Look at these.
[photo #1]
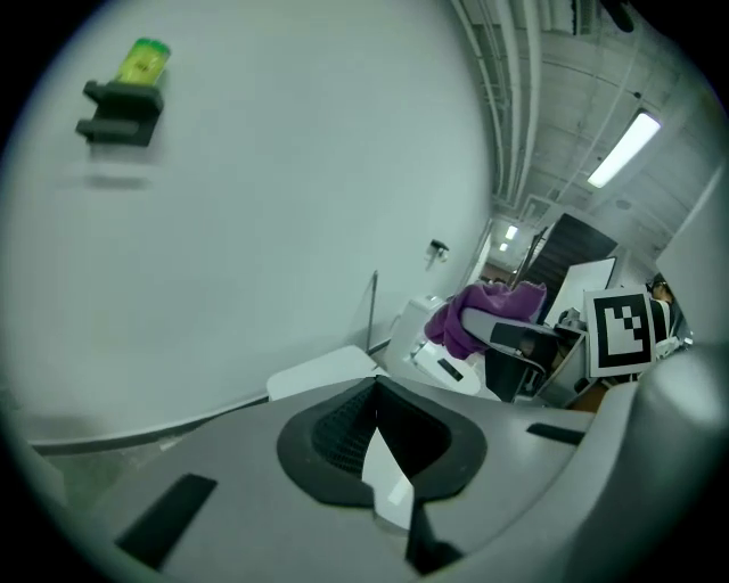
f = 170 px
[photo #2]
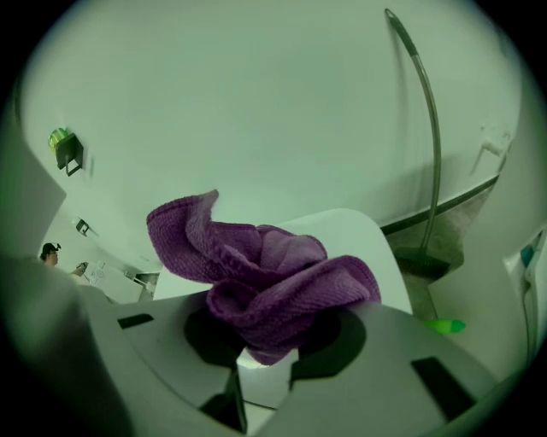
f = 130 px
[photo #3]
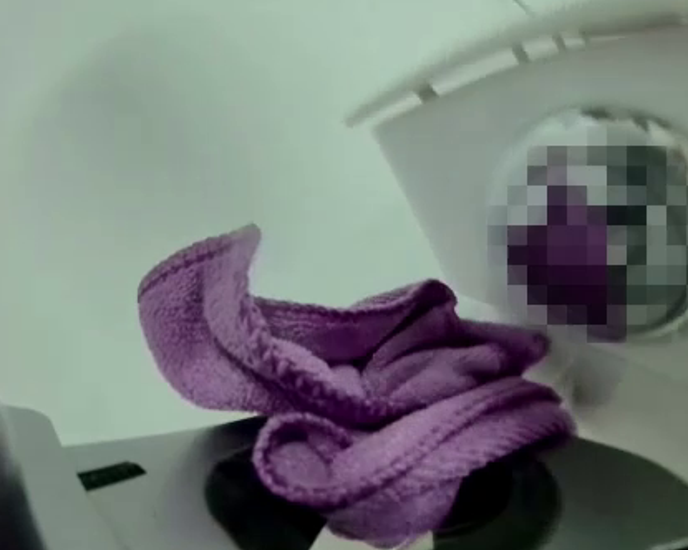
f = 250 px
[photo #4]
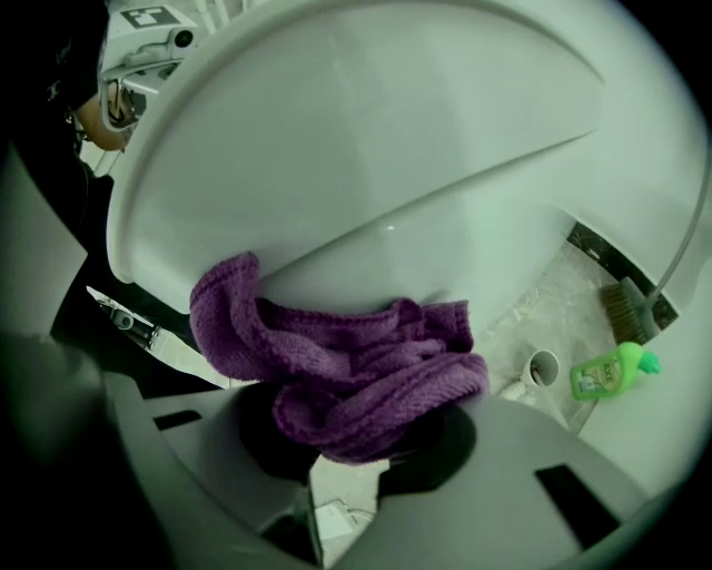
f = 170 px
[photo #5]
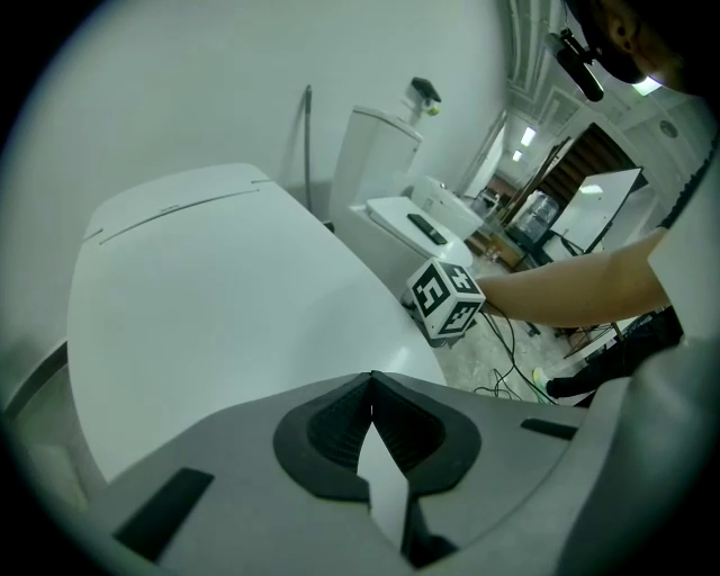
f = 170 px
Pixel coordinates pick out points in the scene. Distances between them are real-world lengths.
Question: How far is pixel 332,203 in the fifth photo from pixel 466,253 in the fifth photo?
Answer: 0.583 metres

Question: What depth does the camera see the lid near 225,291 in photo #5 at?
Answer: 0.147 metres

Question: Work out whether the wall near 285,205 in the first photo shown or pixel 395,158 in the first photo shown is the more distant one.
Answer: pixel 395,158 in the first photo shown

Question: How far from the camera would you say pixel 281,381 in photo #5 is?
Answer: 0.123 metres

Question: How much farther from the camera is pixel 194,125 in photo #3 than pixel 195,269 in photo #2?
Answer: 0.193 metres

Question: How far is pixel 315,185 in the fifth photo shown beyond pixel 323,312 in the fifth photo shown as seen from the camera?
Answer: 0.614 metres

